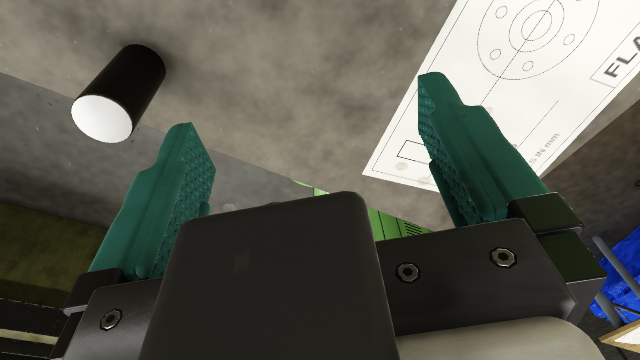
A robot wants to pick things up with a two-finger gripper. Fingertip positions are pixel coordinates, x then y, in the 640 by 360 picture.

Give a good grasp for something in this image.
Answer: [[76, 71], [156, 122]]

